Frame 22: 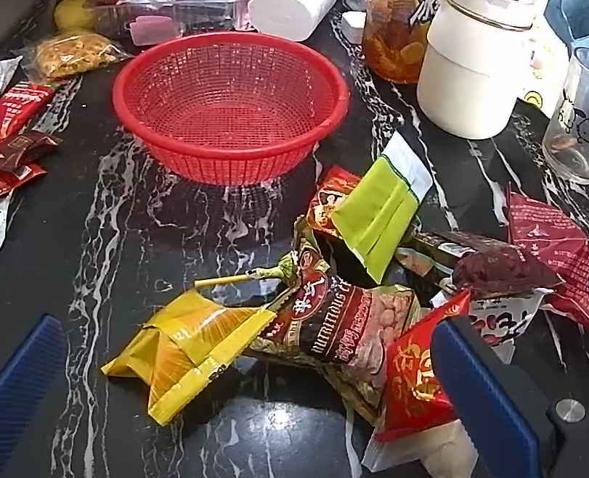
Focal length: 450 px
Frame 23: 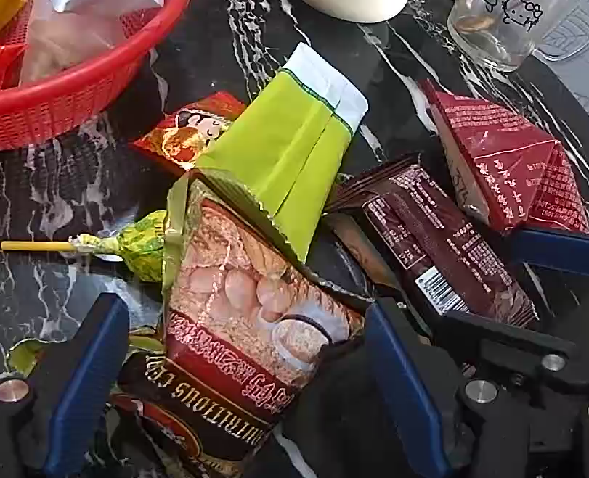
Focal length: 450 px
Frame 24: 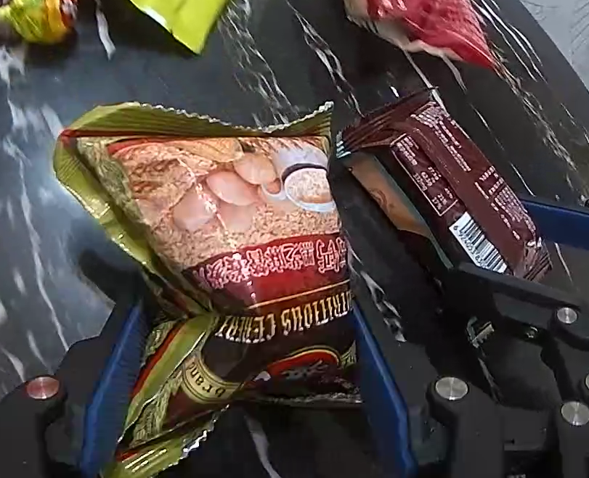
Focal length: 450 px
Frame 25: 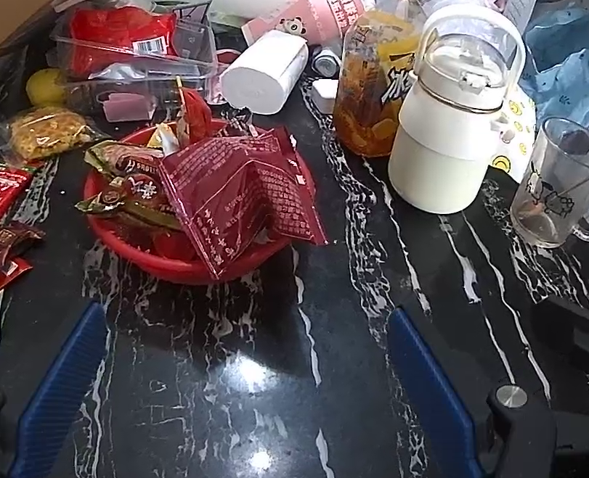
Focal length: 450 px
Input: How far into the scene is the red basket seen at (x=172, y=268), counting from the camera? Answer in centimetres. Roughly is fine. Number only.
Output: 28
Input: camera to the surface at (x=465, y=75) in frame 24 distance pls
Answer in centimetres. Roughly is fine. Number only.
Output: 24
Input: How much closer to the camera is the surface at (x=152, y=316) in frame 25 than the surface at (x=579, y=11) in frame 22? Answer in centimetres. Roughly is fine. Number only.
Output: 95
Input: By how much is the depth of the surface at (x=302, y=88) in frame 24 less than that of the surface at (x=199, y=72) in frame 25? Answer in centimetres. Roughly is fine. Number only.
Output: 31
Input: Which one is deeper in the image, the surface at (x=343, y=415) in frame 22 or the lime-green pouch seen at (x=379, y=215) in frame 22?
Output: lime-green pouch seen at (x=379, y=215) in frame 22
